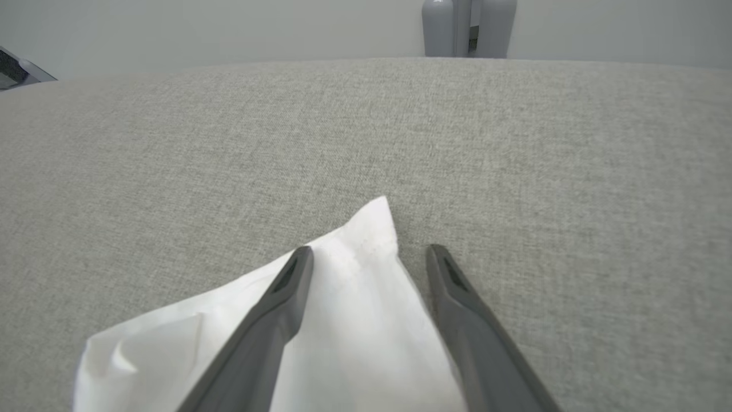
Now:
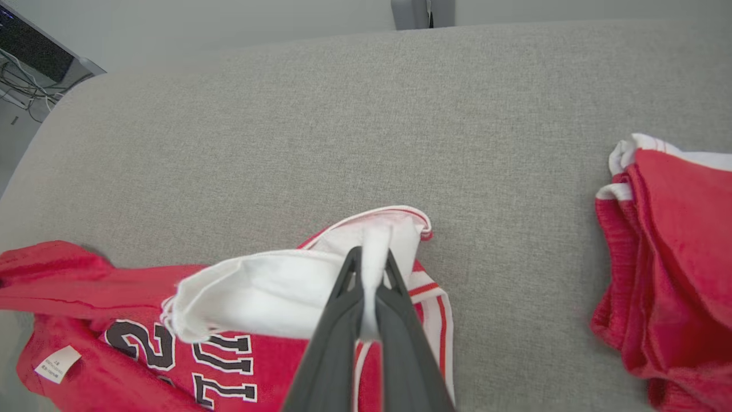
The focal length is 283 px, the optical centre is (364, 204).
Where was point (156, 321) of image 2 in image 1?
out of view
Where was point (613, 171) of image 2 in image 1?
out of view
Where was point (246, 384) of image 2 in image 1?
out of view
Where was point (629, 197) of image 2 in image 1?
out of view
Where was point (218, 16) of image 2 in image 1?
[179, 21]
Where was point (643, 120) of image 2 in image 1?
out of view
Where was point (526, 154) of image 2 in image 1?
out of view
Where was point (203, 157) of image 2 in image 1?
[54, 326]
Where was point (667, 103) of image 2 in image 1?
out of view
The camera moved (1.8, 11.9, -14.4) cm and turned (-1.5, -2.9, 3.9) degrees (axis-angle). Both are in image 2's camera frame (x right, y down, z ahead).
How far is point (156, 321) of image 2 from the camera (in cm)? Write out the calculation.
Same point in image 1: out of view, so can't triangulate
Depth ≈ 21.5 cm
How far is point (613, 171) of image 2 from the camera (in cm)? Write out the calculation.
Same point in image 1: out of view, so can't triangulate
Depth ≈ 18.2 cm
